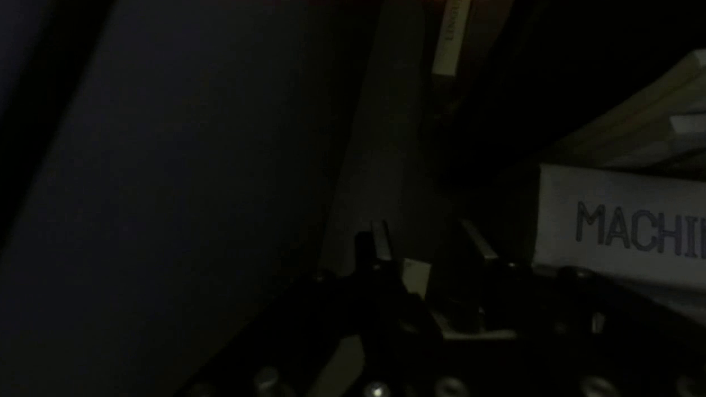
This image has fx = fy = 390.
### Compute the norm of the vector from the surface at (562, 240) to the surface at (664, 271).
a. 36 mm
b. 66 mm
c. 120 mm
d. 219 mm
a.

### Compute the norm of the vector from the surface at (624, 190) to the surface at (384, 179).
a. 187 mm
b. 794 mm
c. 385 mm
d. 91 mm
a.

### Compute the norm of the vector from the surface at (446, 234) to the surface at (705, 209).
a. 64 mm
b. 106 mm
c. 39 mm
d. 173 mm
d.

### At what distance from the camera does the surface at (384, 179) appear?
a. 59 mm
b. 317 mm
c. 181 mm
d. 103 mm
b.

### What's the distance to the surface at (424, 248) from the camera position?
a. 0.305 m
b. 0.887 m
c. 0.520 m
a.

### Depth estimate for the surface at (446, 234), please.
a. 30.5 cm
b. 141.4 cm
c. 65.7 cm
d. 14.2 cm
a.

